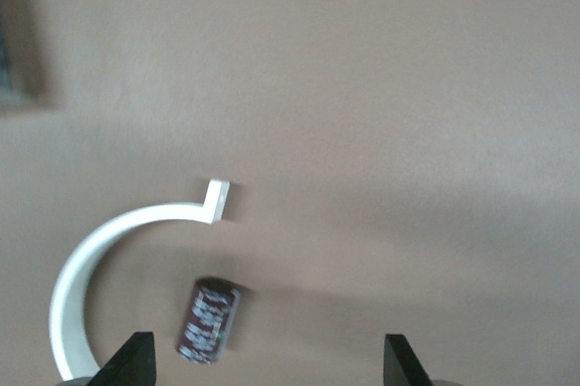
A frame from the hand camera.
What width must the gripper clear to close on the small dark capacitor at pixel [208, 320] in mm? Format: JSON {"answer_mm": 30}
Depth reading at the small dark capacitor at pixel [208, 320] in mm? Format: JSON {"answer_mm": 241}
